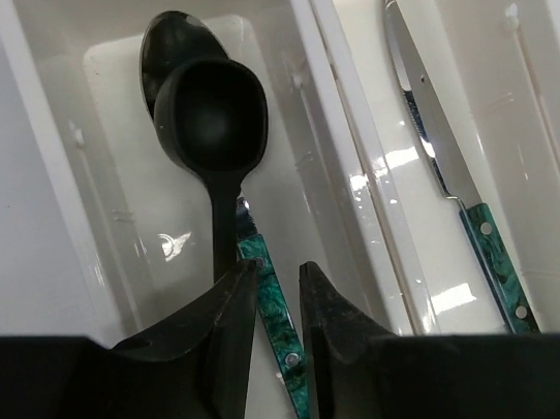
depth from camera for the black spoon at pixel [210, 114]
153 millimetres
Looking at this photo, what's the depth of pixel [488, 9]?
179 millimetres
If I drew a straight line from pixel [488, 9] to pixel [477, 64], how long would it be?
24 millimetres
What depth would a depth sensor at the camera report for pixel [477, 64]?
194 millimetres
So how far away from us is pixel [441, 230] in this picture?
201 millimetres
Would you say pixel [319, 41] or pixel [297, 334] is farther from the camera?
pixel [297, 334]
